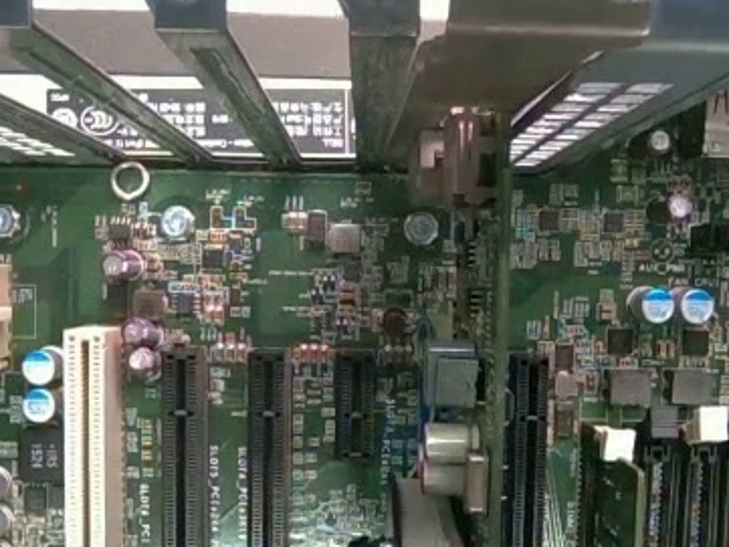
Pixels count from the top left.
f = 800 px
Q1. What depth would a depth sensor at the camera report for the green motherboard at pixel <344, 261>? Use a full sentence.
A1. The photo places the green motherboard at pixel <344, 261> at a depth of 19.2 cm.

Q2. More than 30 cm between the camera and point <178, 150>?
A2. no

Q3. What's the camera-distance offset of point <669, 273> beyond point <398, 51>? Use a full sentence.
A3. Along the optical axis, point <669, 273> is offset behind point <398, 51> by 10.2 cm.

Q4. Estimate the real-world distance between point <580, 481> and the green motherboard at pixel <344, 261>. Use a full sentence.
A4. Going straight from point <580, 481> to the green motherboard at pixel <344, 261> covers 7.9 cm.

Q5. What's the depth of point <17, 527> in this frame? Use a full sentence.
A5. Judging by eye, point <17, 527> is 19.0 cm from the camera.

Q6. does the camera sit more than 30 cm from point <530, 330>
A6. no

